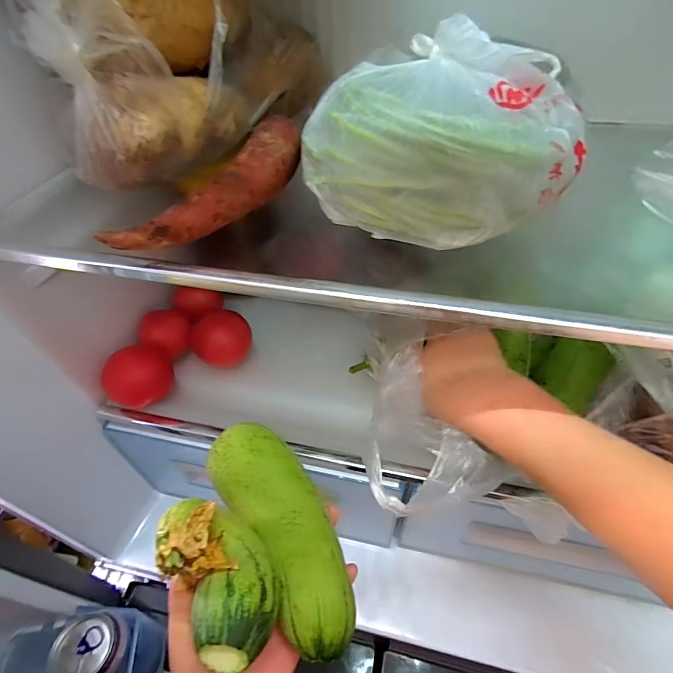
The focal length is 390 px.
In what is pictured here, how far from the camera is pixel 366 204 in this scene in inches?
9.79

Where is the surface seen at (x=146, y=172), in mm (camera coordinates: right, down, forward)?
(-142, -123, 292)

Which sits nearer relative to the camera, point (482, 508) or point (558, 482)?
point (558, 482)

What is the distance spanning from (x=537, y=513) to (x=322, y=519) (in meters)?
0.212

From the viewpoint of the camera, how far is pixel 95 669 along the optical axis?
13.52 inches

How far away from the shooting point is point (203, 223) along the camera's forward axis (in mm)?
261

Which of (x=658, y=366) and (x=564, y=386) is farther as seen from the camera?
(x=564, y=386)

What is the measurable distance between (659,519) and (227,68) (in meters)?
0.443

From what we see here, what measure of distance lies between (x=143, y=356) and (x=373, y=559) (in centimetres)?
39.4

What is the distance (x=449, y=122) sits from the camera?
218 mm

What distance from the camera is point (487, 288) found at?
0.459 meters

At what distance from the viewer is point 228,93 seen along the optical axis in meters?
0.316

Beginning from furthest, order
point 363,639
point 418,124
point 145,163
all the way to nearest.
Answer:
point 363,639, point 145,163, point 418,124

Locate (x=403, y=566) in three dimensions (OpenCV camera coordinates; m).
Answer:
(0.089, 0.305, 0.517)

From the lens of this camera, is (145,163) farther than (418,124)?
Yes

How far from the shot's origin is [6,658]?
1.213ft

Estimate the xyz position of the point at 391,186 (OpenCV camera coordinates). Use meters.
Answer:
(0.033, -0.090, 0.234)

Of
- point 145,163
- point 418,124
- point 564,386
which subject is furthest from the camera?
point 564,386

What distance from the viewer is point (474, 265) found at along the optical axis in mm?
453

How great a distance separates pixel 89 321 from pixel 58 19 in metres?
0.258

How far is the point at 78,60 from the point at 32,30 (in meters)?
0.024

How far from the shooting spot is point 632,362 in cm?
31.5

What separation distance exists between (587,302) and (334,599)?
38.6cm
